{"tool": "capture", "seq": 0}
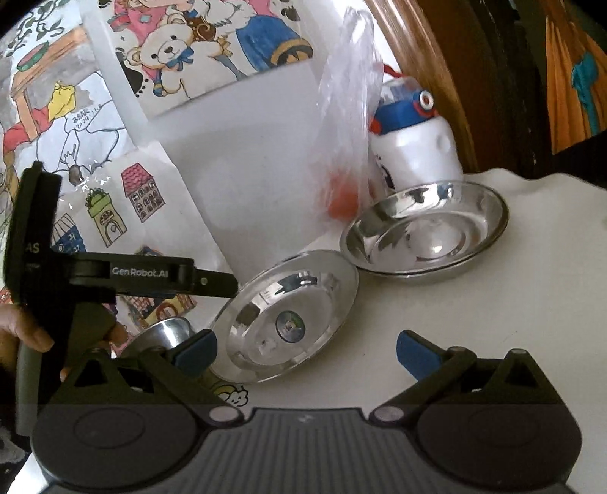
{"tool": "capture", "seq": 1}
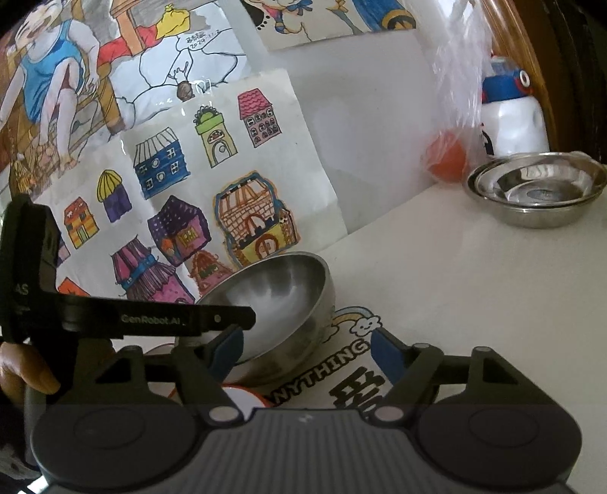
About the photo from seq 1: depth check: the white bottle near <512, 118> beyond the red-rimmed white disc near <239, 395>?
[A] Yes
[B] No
[A]
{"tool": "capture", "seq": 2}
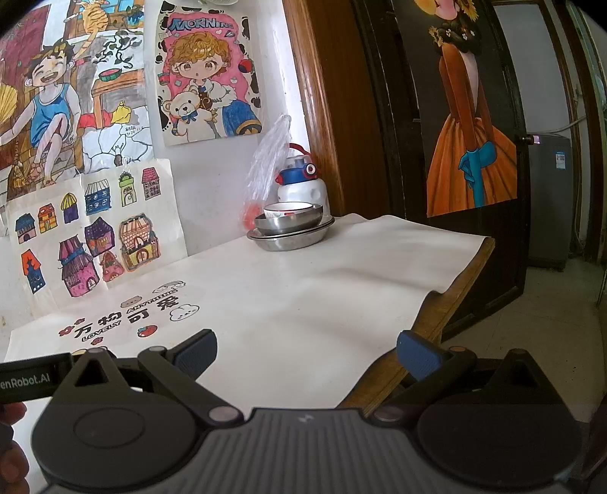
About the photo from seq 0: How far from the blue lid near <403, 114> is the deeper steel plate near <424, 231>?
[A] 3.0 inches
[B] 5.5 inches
[B]
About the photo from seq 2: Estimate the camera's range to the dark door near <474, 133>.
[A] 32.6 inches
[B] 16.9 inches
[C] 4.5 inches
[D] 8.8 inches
[A]
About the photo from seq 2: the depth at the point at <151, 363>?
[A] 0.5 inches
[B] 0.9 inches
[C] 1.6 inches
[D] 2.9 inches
[D]
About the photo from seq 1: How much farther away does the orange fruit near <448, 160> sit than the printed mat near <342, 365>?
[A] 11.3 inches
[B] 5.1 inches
[B]
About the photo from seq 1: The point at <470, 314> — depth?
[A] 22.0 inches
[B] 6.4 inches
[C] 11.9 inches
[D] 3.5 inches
[B]
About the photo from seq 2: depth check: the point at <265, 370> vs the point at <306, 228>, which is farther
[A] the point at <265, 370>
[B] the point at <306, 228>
[B]
